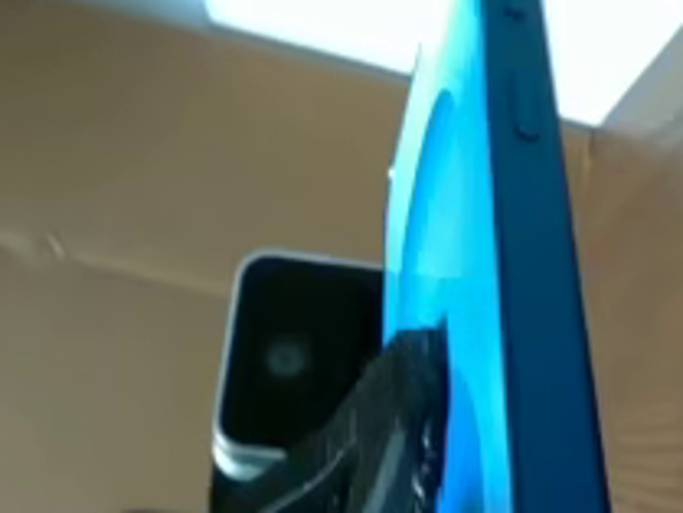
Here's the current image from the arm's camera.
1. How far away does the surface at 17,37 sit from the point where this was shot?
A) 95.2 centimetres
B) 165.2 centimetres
A) 95.2 centimetres
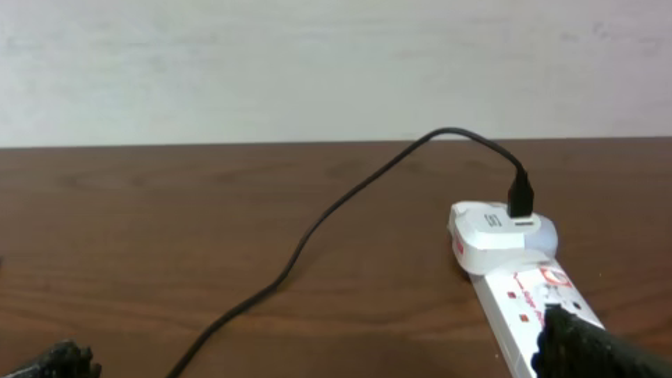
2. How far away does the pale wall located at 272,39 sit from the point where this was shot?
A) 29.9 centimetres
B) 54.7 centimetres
B) 54.7 centimetres
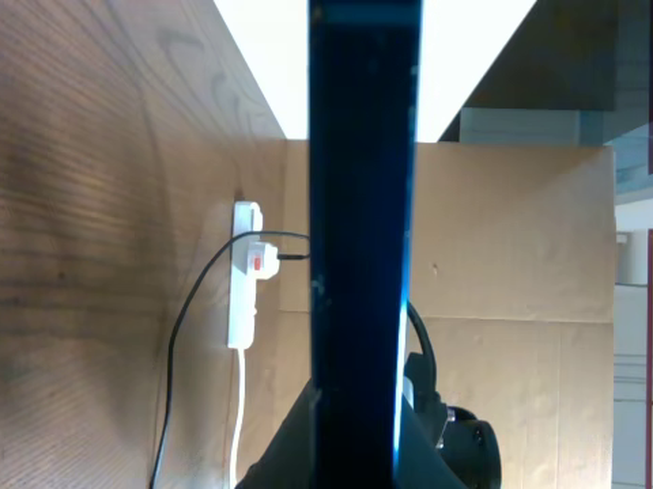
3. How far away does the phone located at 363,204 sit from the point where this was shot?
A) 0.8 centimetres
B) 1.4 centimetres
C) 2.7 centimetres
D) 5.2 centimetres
D) 5.2 centimetres
